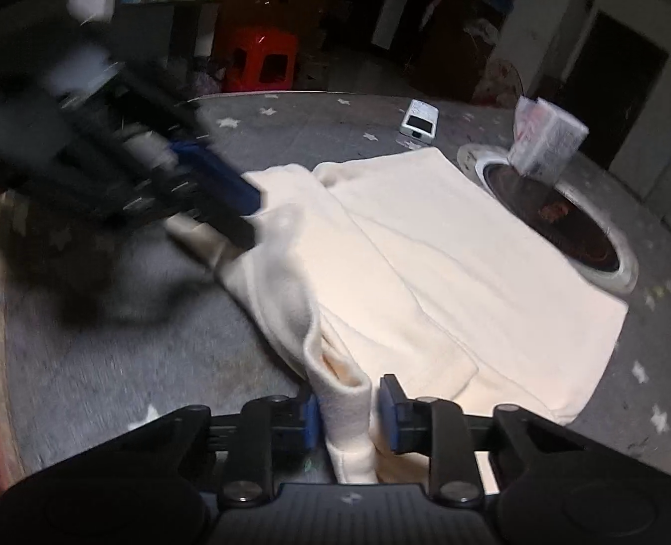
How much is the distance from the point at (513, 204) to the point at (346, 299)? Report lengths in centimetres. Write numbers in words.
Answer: Thirty-two centimetres.
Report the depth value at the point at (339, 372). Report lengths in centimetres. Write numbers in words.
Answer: Thirteen centimetres.
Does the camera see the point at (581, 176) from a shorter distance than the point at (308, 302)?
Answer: No.
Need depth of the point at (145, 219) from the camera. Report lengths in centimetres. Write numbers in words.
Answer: Thirteen centimetres.
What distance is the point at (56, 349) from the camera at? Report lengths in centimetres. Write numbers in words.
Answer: Fifteen centimetres.
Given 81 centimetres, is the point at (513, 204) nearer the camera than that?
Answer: Yes.
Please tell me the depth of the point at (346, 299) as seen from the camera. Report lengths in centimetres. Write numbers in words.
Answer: Twenty centimetres.
